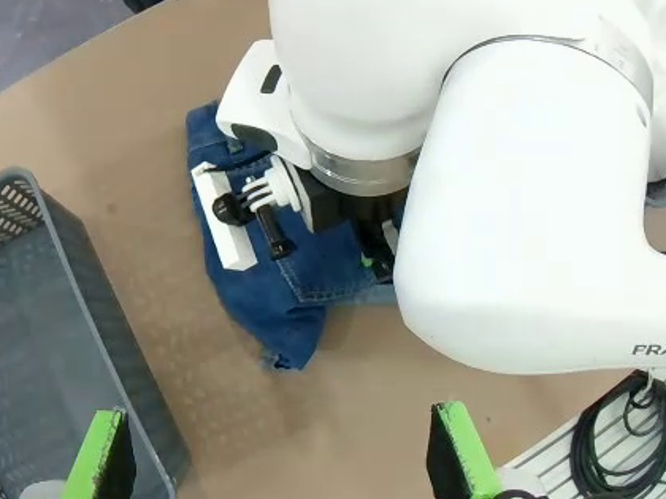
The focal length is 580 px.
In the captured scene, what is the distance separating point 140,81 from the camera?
1.819 ft

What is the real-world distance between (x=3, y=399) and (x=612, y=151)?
560mm

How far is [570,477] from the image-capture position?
2.196ft

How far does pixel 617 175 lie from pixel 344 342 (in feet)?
1.259

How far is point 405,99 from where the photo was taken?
0.229 m

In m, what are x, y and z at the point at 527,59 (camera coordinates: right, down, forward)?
(0.070, -0.066, 0.188)

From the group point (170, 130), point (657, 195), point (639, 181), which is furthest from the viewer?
point (170, 130)

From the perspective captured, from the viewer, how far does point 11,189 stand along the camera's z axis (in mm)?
424

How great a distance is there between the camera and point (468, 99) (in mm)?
194

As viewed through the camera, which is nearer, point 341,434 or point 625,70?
point 625,70

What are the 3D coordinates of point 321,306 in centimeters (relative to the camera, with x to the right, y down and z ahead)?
(-1.0, 4.9, 48.8)

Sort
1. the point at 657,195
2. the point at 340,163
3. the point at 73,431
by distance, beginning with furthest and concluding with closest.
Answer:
the point at 73,431
the point at 657,195
the point at 340,163

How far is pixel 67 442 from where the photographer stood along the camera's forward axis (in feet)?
1.625

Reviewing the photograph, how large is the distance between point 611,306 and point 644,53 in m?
0.109

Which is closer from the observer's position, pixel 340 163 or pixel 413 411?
pixel 340 163

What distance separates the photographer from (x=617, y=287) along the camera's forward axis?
0.168 metres

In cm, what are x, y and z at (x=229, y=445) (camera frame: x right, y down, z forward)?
(-9.4, 18.5, 51.2)

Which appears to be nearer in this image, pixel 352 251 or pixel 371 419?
pixel 352 251

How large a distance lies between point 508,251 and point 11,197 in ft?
1.396

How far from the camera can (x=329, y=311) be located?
536 millimetres

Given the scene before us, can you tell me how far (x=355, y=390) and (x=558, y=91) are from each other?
396 millimetres

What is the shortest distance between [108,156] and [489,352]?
0.470 metres

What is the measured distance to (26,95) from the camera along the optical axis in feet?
1.788
